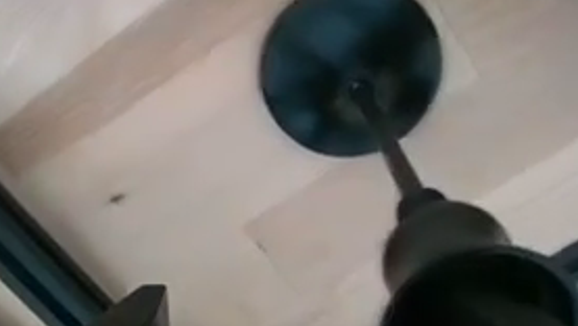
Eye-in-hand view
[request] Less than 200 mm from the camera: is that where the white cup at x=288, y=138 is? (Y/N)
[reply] white cup not found
[request] Let me know the depth of the matte black holder at x=349, y=59. Roughly is fine.
[reply] ~260 mm
